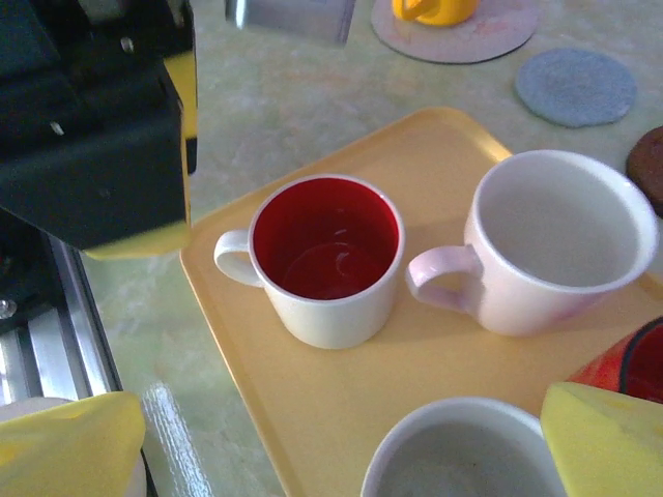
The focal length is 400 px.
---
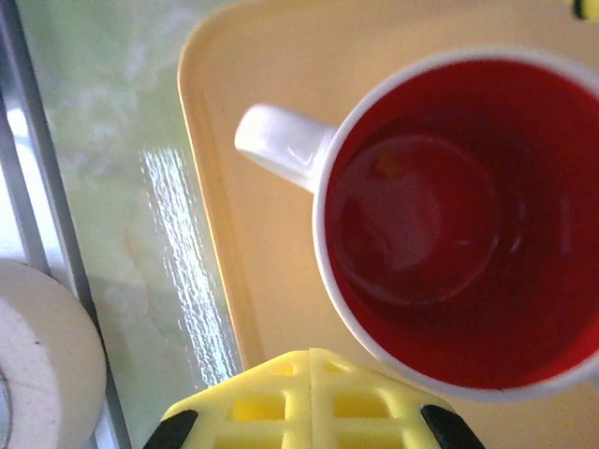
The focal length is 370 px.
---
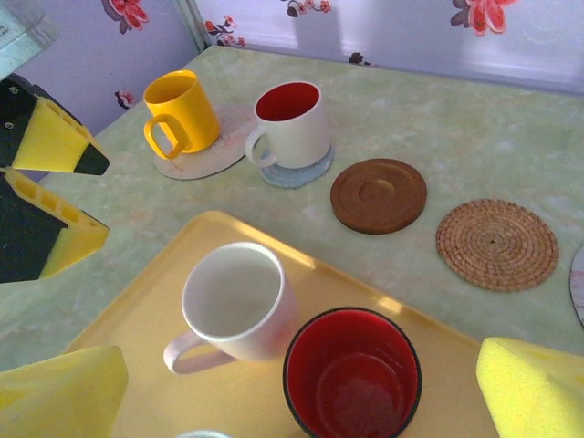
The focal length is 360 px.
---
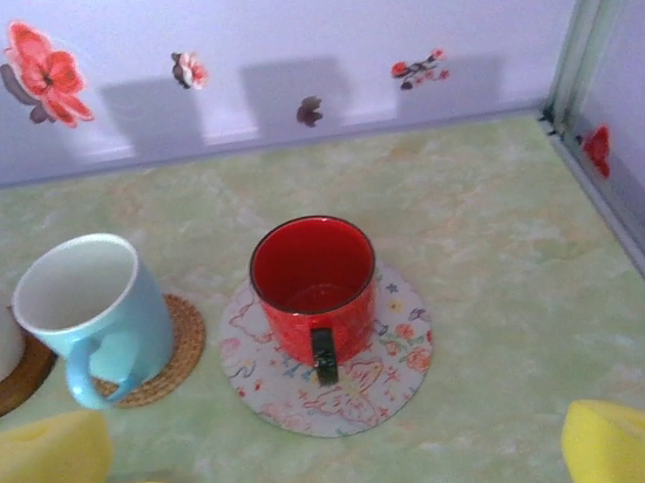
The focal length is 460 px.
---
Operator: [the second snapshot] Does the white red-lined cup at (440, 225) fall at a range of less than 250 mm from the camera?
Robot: Yes.
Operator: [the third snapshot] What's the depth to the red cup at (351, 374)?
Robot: 299 mm.
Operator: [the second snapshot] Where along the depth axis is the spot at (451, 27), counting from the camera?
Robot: 160 mm.
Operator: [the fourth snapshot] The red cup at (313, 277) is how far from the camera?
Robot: 386 mm.
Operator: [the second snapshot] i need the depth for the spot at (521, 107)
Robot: 103 mm.
